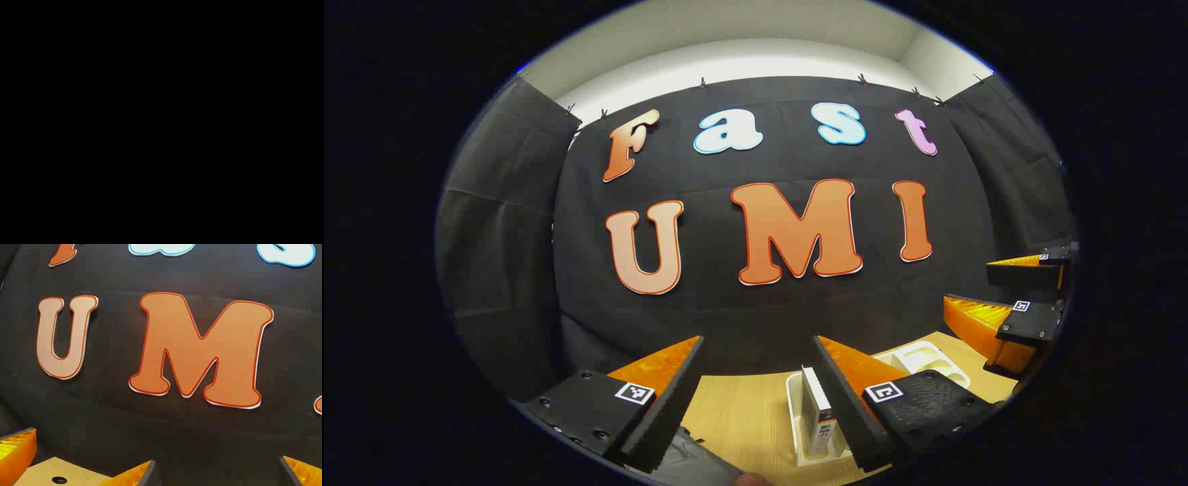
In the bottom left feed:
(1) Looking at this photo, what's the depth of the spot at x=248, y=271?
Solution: 517 millimetres
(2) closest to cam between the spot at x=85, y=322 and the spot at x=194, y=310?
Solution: the spot at x=194, y=310
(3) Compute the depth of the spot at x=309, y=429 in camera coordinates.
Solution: 486 millimetres
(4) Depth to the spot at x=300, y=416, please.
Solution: 493 millimetres
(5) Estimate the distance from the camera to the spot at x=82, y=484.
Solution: 632 millimetres
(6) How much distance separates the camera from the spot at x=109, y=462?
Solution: 701 millimetres
